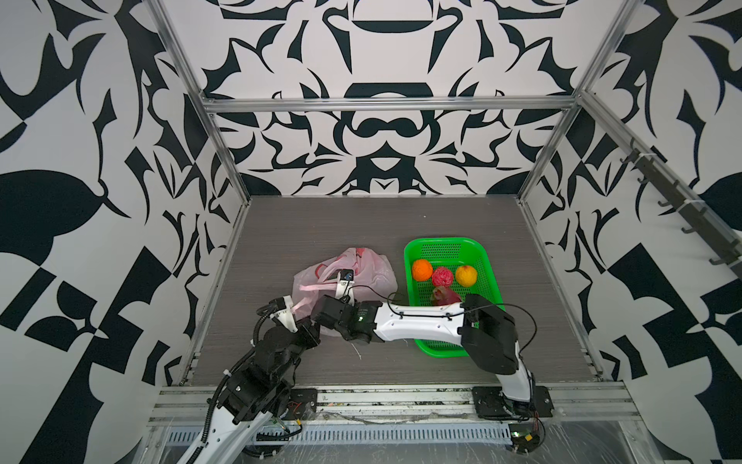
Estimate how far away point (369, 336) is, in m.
0.604
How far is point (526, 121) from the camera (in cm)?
102.6
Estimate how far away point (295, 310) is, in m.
0.645
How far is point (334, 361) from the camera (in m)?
0.834
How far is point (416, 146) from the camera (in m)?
1.112
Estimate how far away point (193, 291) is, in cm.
93.2
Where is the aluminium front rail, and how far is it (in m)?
(583, 404), 0.776 m
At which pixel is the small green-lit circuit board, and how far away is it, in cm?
(526, 438), 71.3 cm
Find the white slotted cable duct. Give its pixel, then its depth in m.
(462, 433), 0.716 m
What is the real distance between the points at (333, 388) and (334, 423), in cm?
8.1
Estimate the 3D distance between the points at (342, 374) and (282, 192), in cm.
79.9
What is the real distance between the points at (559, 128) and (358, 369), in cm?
103.4
